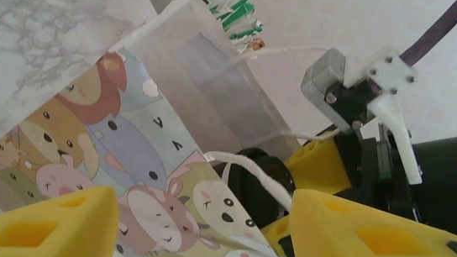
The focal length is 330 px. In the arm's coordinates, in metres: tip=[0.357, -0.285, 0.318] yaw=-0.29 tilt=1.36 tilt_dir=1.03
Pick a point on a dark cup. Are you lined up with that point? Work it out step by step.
Dark cup: pixel (247, 196)
Where the gripper would land if it went straight down: below the picture
Gap right in the picture ≈ 0.110 m
Gap up in the picture ≈ 0.061 m
Picture right, in the arm's axes = (cos(yaw), sin(yaw)) = (cos(-0.29), sin(-0.29)) = (0.958, -0.286)
Picture up, in the arm's axes = (-sin(yaw), cos(yaw)) = (0.286, 0.958)
Move = gap right * picture right + gap up * picture up = 0.110 * (0.958, -0.286) + 0.061 * (0.286, 0.958) = (0.123, 0.027) m
New position = tip + move = (0.357, -0.285) + (0.123, 0.027) = (0.480, -0.258) m
Length of the move = sqrt(0.123^2 + 0.027^2) = 0.126 m
Lined up (within 0.02 m)? 0.126 >= 0.02, so no
